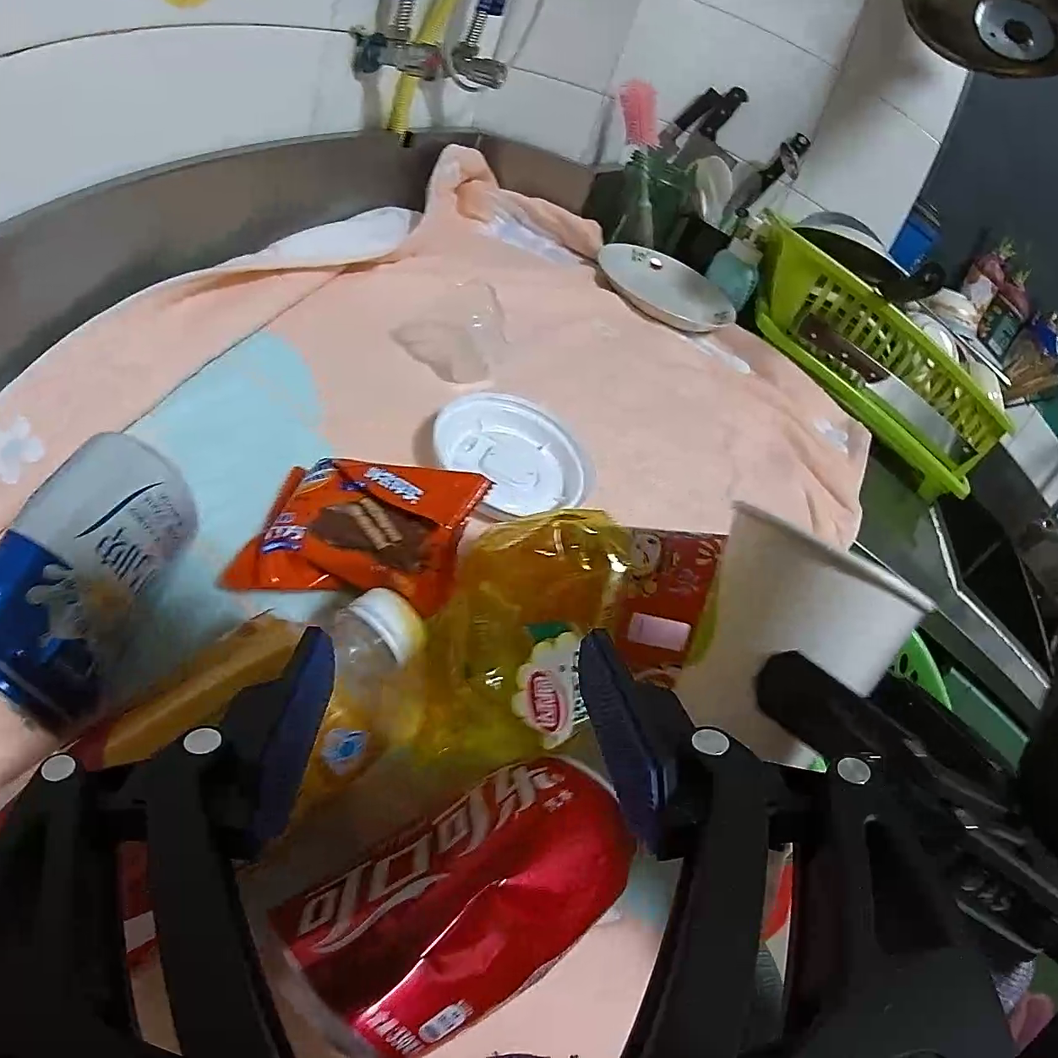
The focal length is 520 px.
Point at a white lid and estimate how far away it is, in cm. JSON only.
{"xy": [384, 609], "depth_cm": 17.7}
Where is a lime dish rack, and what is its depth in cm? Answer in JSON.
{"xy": [801, 281], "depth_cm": 45.1}
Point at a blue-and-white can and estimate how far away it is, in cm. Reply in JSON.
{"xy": [51, 609], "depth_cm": 12.7}
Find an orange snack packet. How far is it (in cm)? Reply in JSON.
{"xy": [374, 526], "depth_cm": 20.4}
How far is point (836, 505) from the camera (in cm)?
39.0
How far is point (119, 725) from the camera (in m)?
0.113
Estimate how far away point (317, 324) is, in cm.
36.1
